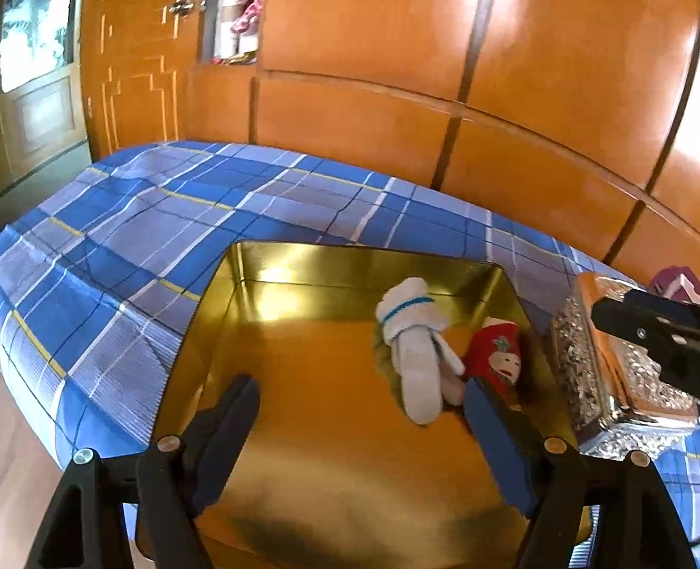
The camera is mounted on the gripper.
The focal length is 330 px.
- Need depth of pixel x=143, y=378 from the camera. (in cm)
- around 22.7 cm
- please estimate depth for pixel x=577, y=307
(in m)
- around 0.249 m
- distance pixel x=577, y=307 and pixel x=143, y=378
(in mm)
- around 393 mm
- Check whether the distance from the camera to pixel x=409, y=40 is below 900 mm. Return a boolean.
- true
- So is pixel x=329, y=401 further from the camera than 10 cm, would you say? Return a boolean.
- true
